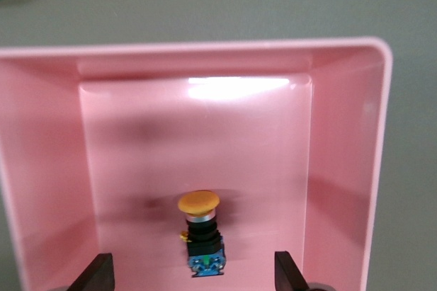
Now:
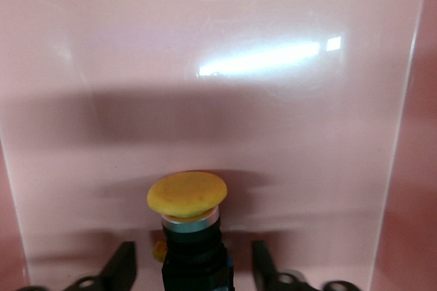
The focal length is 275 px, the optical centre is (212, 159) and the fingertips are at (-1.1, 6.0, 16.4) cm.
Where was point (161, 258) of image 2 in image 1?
[185, 238]
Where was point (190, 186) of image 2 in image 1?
[200, 198]
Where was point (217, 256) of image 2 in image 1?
[215, 235]
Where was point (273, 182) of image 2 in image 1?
[244, 194]
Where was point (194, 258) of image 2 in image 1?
[203, 236]
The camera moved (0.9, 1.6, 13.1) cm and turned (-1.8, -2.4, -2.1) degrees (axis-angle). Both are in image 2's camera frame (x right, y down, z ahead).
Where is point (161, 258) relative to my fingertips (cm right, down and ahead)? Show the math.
Same point in image 1: (185, 238)
Lens distortion: small
With the camera's turn undone = (185, 238) rotated by (1.8, 2.4, 2.1) degrees = (194, 228)
Disparity in x = 194 - 161 = 33 px
Pixels from centre = 194 - 212 = -18 px
Depth = (focal length * move right - pixels from centre * move ahead) / disparity = (275 * 0.9 - (-18) * 13.1) / 33 = (247.5 - (-235.8)) / 33 = 483.3 / 33 = 14.6 cm
Right of the camera = (x - centre x) * depth / focal length = (161 - 212) * 14.6 / 275 = -2.7 cm
Down from the camera = (y - centre y) * depth / focal length = (258 - 159) * 14.6 / 275 = 5.3 cm
Offset = (right, down, depth) - fingertips = (-2.7, 5.3, 14.6) - (-1.1, 6.0, 16.4) = (-1.6, -0.7, -1.8) cm
If I closed now, would that point be between the fingertips? yes
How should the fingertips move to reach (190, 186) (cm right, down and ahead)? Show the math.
Same point in image 1: (200, 198)
Lens distortion: small
With the camera's turn undone = (200, 198) rotated by (1.8, 2.4, 2.1) degrees = (210, 189)
Disparity in x = 210 - 190 = 20 px
Pixels from centre = 210 - 212 = -2 px
Depth = (focal length * move right - pixels from centre * move ahead) / disparity = (275 * 0.9 - (-2) * 13.1) / 20 = (247.5 - (-26.2)) / 20 = 273.7 / 20 = 13.7 cm
Right of the camera = (x - centre x) * depth / focal length = (190 - 212) * 13.7 / 275 = -1.1 cm
Down from the camera = (y - centre y) * depth / focal length = (186 - 159) * 13.7 / 275 = 1.3 cm
Offset = (right, down, depth) - fingertips = (-1.1, 1.3, 13.7) - (-1.1, 6.0, 16.4) = (0.0, -4.7, -2.7) cm
If I closed now, would that point be between the fingertips? no
